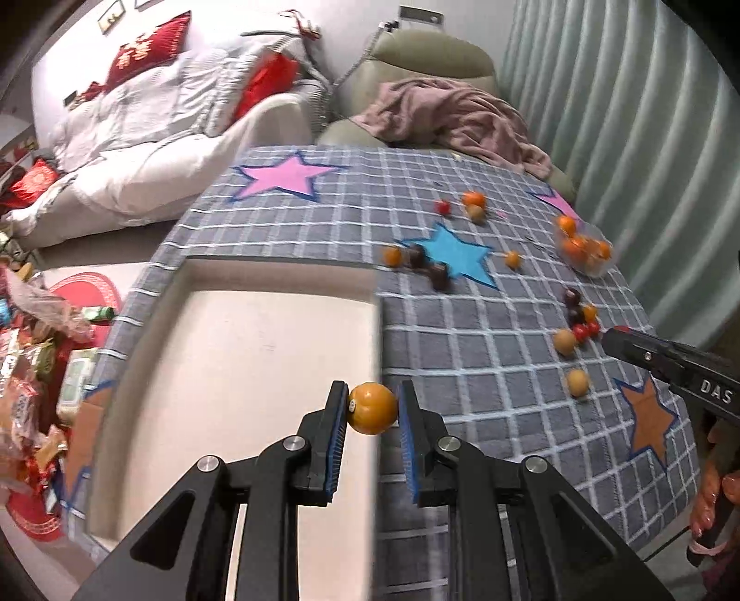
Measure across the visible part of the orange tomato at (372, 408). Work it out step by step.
True span ≈ 2.2 cm
Edge pixels: (370, 435), (375, 382)
Apparent span = √((375 − 370)² + (435 − 382)²) = 53 px
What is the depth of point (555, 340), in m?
0.259
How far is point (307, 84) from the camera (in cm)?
103.6
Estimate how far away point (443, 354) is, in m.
0.249
